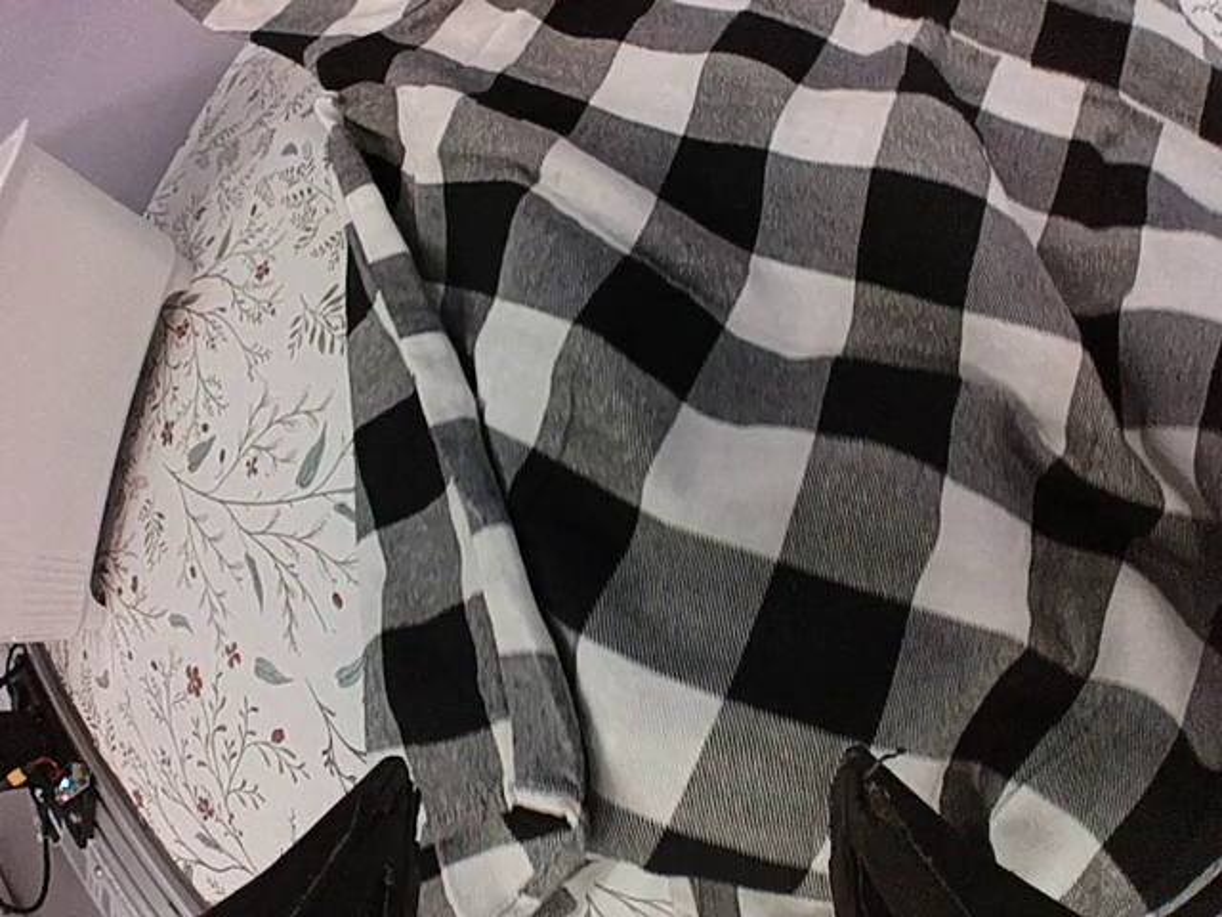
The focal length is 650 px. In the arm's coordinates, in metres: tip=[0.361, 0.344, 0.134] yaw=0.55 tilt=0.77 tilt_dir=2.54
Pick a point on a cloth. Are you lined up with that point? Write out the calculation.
Cloth: pixel (787, 325)
Going straight down, the gripper lands at: (716, 725)
Offset right in the picture ≈ 0.022 m
Offset up in the picture ≈ 0.119 m
Picture right, in the arm's axes = (cos(yaw), sin(yaw)) = (cos(0.55), sin(0.55)) = (0.853, 0.523)
Picture up, in the arm's axes = (-sin(yaw), cos(yaw)) = (-0.523, 0.853)
Move = offset right × picture right + offset up × picture up = 0.022 × (0.853, 0.523) + 0.119 × (-0.523, 0.853) = (-0.043, 0.113) m
New position = tip + move = (0.361, 0.344) + (-0.043, 0.113) = (0.318, 0.457) m
Length of the move = √((-0.043)² + 0.113²) = 0.121 m
Lined up (within 0.02 m)? 0.121 ≥ 0.02, so no
